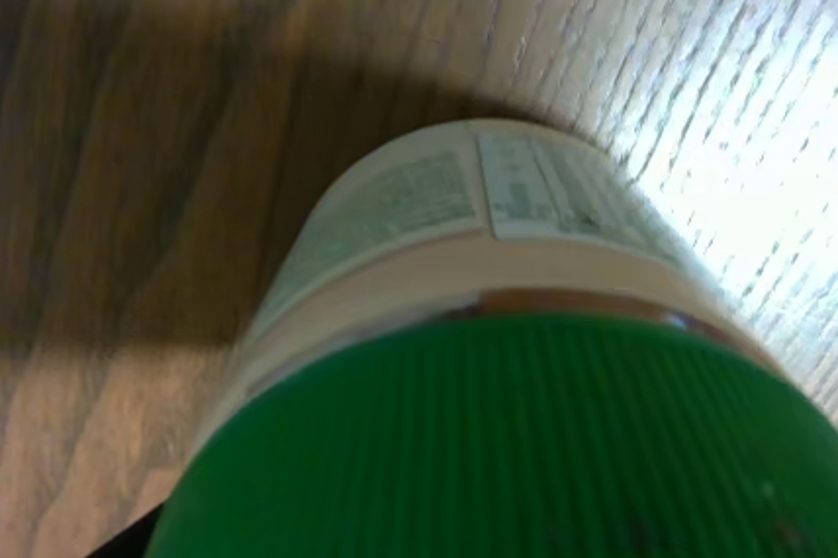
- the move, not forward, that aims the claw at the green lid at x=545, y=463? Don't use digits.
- Right zero centimetres / up four centimetres.
